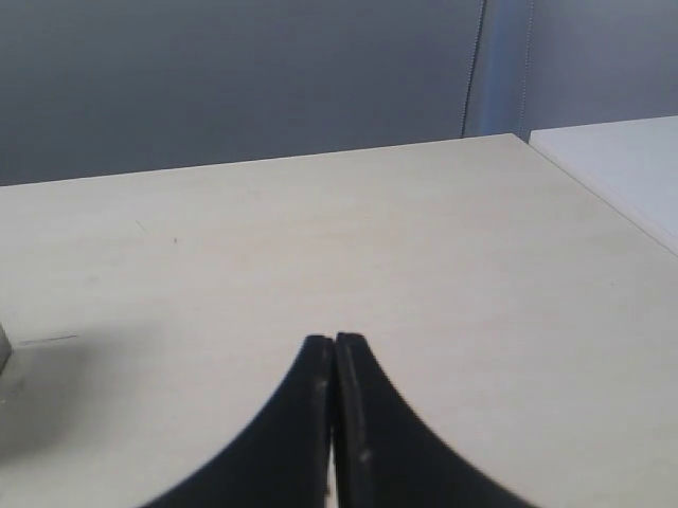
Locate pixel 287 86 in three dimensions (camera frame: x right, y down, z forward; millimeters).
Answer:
(-82, -238, 858)

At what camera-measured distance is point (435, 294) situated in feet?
1.400

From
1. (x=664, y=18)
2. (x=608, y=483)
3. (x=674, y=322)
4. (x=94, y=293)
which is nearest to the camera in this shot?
(x=608, y=483)

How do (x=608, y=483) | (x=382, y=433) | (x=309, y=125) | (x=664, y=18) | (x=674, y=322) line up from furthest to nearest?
(x=309, y=125) > (x=664, y=18) > (x=674, y=322) > (x=608, y=483) > (x=382, y=433)

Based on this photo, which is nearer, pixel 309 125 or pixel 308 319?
pixel 308 319

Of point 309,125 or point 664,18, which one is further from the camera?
point 309,125

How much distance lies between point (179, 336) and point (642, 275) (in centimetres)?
37.7

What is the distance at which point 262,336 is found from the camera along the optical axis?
1.290 feet

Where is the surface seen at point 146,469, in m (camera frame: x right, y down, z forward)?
(-0.111, 0.138, 0.306)

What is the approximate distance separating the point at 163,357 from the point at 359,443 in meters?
0.336

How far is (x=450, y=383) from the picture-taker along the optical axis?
13.75 inches

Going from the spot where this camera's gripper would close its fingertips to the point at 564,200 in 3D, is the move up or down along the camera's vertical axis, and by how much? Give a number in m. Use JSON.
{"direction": "up", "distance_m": 0.064}

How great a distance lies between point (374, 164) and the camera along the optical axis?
63.5 cm

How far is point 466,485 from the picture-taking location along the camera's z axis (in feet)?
0.210

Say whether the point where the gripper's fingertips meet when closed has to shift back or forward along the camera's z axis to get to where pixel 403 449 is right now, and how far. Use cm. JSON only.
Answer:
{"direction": "back", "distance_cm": 4.7}

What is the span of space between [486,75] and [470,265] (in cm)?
54.8

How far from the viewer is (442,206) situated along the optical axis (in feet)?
1.786

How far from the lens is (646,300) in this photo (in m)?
0.412

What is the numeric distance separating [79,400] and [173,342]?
70 millimetres

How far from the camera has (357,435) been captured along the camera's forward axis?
0.253 ft

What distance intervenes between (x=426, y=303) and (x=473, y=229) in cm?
12.2

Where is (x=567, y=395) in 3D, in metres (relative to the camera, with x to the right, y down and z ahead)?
(0.147, 0.105, 0.338)

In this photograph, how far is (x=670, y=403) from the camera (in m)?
0.330

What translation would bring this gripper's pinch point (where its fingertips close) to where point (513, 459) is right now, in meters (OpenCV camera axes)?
(0.101, 0.099, 0.182)

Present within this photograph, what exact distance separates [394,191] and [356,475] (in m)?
0.518

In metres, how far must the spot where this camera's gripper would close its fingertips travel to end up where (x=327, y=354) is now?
0.018

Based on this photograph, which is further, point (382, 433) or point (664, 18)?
point (664, 18)
